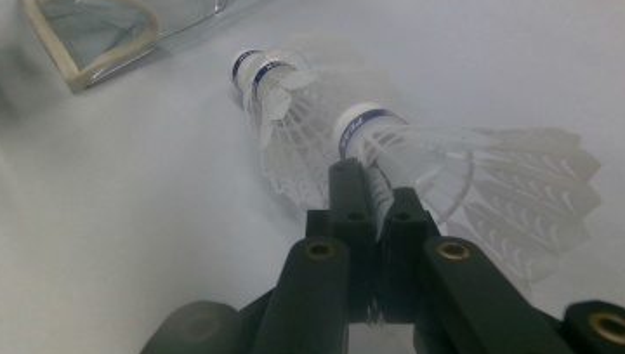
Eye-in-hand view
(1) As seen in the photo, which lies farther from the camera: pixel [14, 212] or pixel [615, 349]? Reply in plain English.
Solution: I think pixel [14, 212].
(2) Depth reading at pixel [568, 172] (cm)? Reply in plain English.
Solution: 13.8 cm, roughly.
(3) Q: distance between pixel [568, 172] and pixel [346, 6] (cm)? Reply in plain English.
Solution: It comes to 18.6 cm.
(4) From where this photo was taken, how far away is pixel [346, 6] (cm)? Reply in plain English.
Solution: About 26.0 cm from the camera.
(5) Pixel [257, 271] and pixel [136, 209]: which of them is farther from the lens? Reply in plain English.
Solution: Pixel [136, 209] is the farther one.
